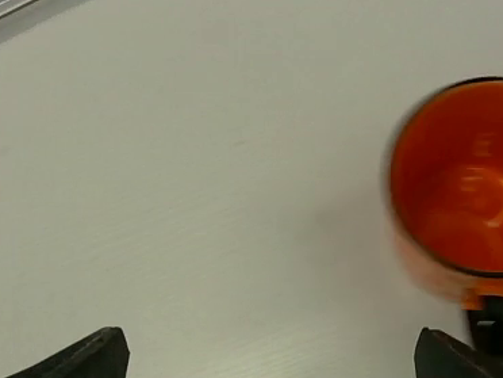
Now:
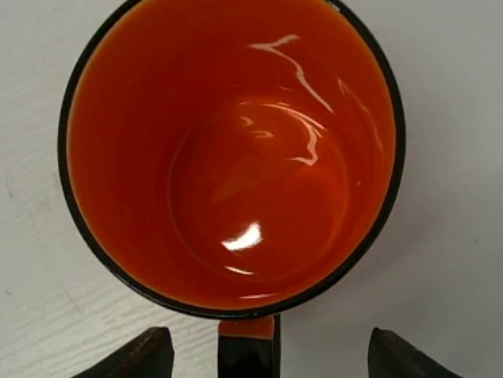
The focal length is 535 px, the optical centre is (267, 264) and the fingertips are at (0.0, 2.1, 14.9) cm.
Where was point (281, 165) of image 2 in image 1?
[489, 217]
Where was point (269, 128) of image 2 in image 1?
[486, 190]
